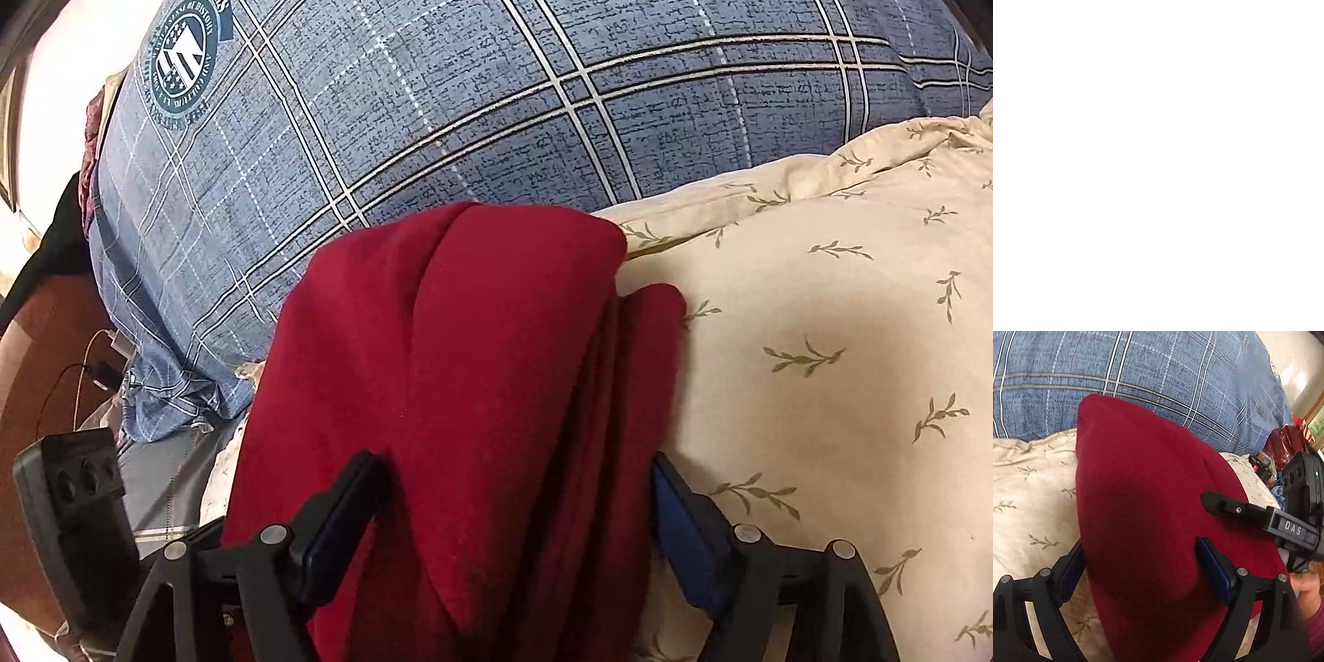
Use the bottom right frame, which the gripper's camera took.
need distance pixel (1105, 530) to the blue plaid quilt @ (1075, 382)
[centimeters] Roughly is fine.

They're about 17 centimeters apart.

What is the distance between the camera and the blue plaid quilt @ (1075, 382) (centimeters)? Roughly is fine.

13 centimeters.

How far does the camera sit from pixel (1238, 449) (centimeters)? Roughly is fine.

I'd say 41 centimeters.

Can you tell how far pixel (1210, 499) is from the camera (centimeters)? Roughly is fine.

I'd estimate 14 centimeters.

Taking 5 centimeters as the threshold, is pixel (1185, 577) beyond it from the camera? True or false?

true

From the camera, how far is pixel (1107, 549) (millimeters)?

92 millimeters from the camera.

